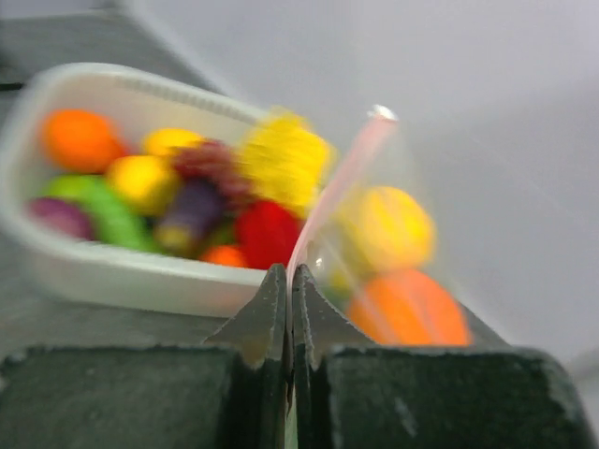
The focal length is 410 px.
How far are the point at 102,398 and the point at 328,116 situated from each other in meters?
0.758

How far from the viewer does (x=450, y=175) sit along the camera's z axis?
2.226ft

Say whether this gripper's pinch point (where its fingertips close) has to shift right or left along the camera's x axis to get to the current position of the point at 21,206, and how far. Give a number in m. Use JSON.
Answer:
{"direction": "left", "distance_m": 0.240}

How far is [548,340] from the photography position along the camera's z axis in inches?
27.81

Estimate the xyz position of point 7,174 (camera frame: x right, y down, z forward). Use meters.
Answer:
(-0.254, -0.044, 0.346)

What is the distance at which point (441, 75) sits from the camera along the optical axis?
0.624 metres

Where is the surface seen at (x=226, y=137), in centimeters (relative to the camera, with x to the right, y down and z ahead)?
(-10.4, -12.3, 57.6)

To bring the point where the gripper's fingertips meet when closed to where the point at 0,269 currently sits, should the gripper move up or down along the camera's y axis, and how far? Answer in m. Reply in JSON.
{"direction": "down", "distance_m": 0.032}

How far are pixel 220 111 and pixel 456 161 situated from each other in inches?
15.15

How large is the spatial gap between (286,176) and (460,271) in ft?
1.384

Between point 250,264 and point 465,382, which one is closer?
point 465,382

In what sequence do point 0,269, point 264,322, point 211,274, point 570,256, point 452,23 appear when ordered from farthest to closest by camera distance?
point 570,256
point 452,23
point 0,269
point 211,274
point 264,322

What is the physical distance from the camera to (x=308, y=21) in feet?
2.293

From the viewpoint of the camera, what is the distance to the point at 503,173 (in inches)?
24.98

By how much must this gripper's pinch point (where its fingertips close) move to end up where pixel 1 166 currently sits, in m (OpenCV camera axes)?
(-0.259, -0.069, 0.200)

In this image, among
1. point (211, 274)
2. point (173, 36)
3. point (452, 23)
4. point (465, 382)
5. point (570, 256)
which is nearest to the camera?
point (465, 382)

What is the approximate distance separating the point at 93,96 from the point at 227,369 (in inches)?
21.33

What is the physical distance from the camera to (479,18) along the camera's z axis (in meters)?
0.567

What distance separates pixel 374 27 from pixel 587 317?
0.581 metres

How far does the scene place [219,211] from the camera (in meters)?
0.466

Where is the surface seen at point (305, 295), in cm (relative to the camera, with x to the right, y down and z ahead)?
(0.2, 1.9, 10.8)

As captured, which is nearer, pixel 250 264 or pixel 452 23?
pixel 250 264

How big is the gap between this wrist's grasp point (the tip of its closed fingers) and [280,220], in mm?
307

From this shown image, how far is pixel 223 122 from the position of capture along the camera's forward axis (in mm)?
561

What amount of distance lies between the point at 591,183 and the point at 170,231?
22.73 inches

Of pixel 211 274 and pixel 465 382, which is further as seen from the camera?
pixel 211 274

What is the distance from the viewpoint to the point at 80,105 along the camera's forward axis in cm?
47.7
